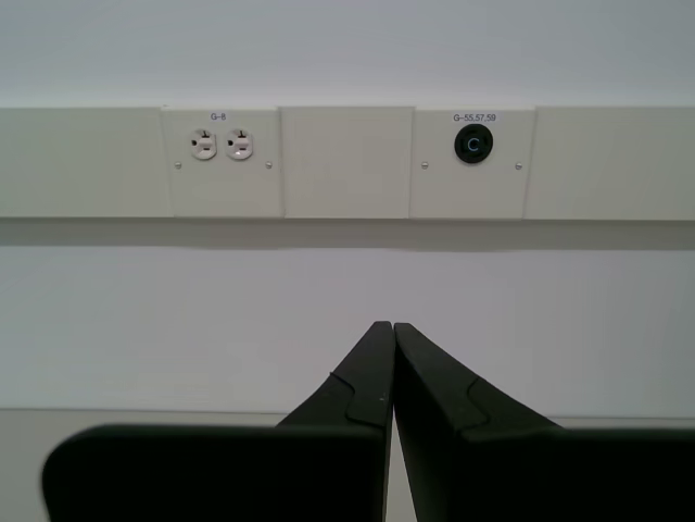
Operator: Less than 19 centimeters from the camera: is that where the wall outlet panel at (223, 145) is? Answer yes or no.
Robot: No.
